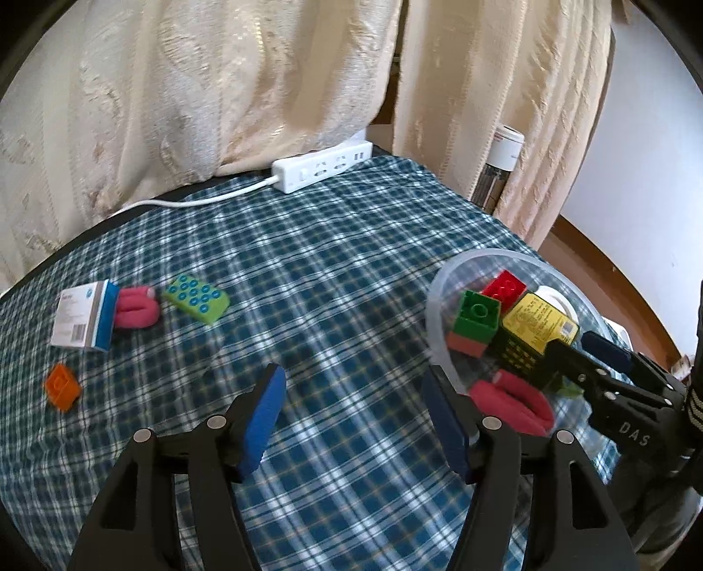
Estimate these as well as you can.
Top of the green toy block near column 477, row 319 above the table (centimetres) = 4.3
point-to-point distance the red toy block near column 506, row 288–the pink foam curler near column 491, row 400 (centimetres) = 12.0
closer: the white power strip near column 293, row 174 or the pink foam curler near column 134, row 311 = pink foam curler
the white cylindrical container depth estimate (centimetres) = 45.7
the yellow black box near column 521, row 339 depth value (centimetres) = 17.4
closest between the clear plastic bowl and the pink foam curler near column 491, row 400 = pink foam curler
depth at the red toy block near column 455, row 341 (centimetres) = 19.9
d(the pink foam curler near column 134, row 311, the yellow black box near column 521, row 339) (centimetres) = 32.5
